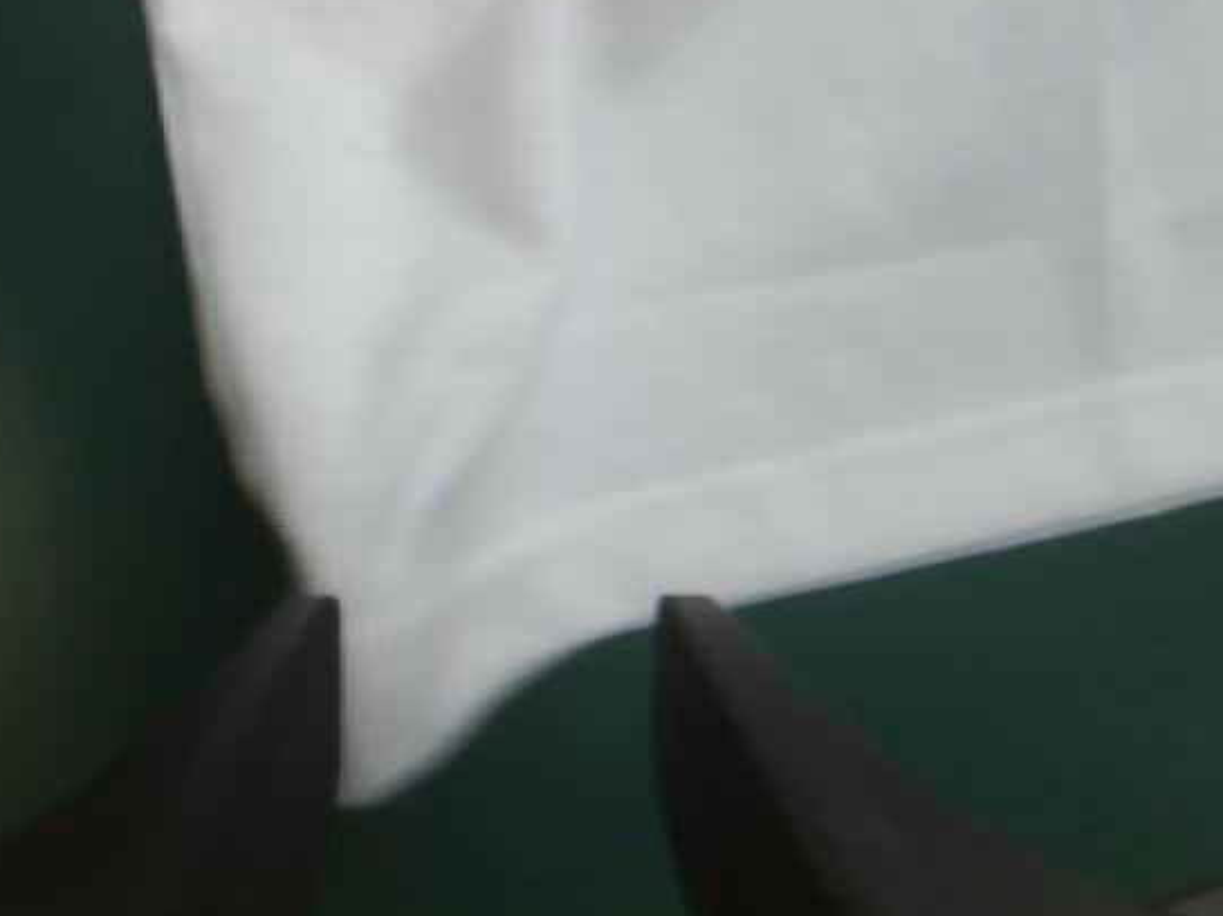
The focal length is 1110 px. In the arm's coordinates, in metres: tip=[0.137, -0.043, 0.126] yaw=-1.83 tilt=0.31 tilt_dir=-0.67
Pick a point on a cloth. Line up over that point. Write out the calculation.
Cloth: at (732, 248)
Spot straight below the gripper: (463, 558)
Gap right in the image ≈ 0.044 m
Gap up in the image ≈ 0.047 m
Image right, in the arm's axes = (cos(yaw), sin(yaw)) = (cos(-1.83), sin(-1.83)) = (-0.256, -0.967)
Image up, in the arm's axes = (-sin(yaw), cos(yaw)) = (0.967, -0.256)
Move = gap right · image right + gap up · image up = 0.044 · (-0.256, -0.967) + 0.047 · (0.967, -0.256) = (0.034, -0.055) m
Target = tip + move = (0.137, -0.043) + (0.034, -0.055) = (0.171, -0.098) m
Length of the move = √(0.034² + (-0.055)²) = 0.065 m
Already lined up (within 0.02 m)? 0.065 ≥ 0.02, so no
